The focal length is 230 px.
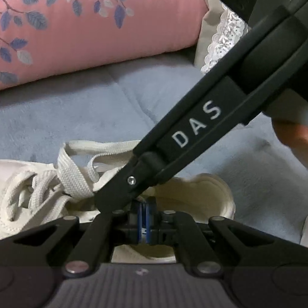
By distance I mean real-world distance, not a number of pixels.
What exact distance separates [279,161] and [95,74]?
0.373 m

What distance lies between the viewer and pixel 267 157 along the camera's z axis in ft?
1.069

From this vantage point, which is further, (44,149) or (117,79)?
(117,79)

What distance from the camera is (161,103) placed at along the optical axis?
0.373m

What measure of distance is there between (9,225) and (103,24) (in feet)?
1.080

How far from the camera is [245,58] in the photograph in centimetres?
7.0

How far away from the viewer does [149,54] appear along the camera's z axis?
18.38 inches

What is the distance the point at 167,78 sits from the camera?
43.1cm

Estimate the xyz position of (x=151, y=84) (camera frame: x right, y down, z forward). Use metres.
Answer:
(-0.004, -0.133, 0.408)

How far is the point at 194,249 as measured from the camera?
7.3 cm

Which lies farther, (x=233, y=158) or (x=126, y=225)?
(x=233, y=158)

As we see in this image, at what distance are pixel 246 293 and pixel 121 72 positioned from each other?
0.434 meters

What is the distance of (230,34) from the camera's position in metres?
0.458

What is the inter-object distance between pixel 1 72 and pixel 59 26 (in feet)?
0.368

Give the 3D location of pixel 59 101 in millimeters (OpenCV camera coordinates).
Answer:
(-151, -84, 328)

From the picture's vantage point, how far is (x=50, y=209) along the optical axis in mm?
128

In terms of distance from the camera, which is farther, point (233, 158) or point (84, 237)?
point (233, 158)
